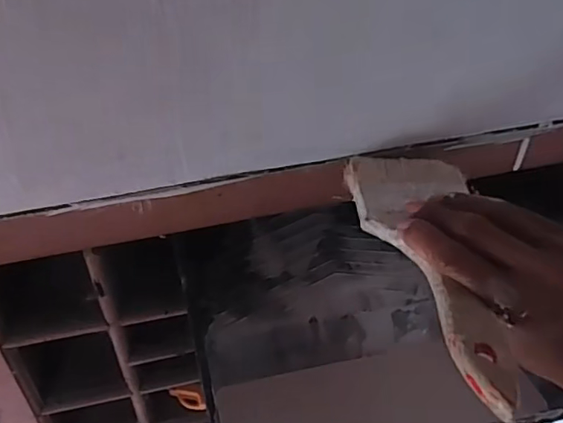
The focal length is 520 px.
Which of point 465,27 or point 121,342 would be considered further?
point 121,342

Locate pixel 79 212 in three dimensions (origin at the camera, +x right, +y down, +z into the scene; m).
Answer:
(-0.140, 0.001, 0.343)

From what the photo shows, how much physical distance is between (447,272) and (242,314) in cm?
20.3

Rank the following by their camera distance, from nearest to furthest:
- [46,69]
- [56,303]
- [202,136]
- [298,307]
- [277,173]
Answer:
[46,69]
[202,136]
[277,173]
[56,303]
[298,307]

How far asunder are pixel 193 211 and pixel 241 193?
37mm

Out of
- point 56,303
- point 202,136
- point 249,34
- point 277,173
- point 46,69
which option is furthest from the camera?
point 56,303

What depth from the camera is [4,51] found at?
25.6cm

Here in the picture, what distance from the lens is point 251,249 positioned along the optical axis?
0.47 meters

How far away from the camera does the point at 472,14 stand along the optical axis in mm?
342

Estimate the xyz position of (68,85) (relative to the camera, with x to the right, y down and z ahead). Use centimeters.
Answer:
(-12.0, -7.1, 27.8)

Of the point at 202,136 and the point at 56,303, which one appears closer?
the point at 202,136

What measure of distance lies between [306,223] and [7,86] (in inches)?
11.66

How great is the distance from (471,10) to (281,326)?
0.899 ft

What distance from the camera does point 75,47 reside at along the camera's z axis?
0.27 metres

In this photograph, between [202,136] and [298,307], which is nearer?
[202,136]

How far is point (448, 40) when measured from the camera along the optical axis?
0.35 m

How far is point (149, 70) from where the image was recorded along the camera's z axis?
287 millimetres

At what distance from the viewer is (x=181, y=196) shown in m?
0.36

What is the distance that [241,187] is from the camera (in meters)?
0.37

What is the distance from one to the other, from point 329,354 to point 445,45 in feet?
0.86

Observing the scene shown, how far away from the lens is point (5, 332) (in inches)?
15.47

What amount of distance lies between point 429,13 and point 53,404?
0.47 metres

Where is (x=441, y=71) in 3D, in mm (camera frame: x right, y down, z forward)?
(102, -92, 358)
